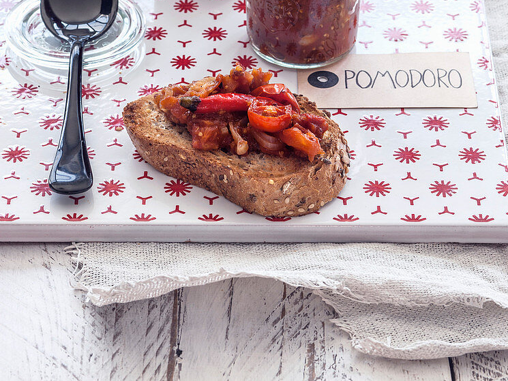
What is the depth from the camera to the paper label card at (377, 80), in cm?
118.4
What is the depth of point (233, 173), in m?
1.11
